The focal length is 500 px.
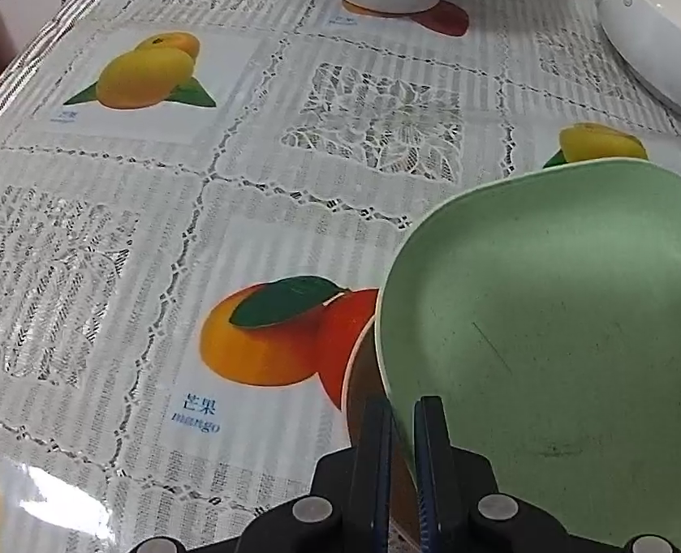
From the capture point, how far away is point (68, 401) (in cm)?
15.9

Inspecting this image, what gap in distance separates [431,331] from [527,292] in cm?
3.6

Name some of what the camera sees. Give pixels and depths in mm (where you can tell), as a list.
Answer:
- pink plate [363, 379]
- table [83, 249]: 189 mm

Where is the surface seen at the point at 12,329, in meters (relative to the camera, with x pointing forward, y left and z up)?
(0.170, 0.133, -0.020)

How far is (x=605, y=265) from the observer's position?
0.154 metres

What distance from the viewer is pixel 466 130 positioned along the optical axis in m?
0.233

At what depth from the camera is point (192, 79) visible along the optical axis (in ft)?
0.789

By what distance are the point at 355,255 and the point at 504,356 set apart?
0.073 meters

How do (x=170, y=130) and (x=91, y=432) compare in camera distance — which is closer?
(x=91, y=432)

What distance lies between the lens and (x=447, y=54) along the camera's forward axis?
26.6 cm

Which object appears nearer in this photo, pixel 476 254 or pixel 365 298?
pixel 476 254

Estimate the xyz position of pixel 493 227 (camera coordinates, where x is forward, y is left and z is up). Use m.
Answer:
(0.156, -0.049, 0.016)

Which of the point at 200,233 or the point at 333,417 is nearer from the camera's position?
the point at 333,417

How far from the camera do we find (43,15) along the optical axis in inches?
17.96

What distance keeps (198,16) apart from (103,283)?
18.3cm

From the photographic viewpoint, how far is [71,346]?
0.169m

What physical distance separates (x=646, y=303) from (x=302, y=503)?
0.137 meters

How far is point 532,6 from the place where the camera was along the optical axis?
31.5 cm
